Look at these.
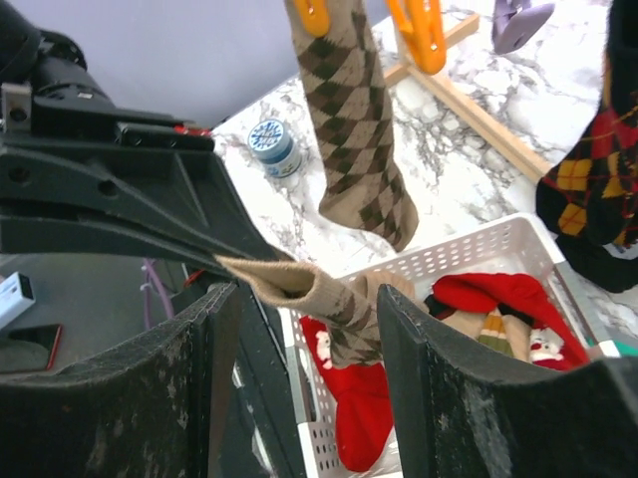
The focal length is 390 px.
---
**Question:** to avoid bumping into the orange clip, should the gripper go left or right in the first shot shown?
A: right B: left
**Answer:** B

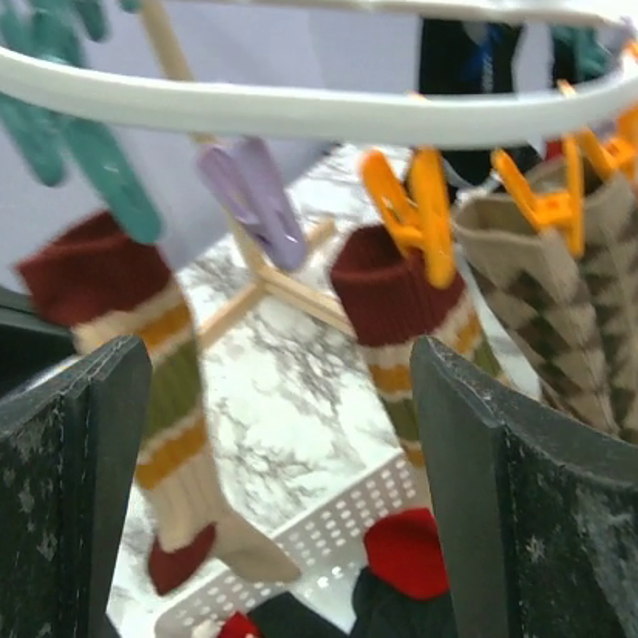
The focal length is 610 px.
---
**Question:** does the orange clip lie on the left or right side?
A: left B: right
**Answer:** B

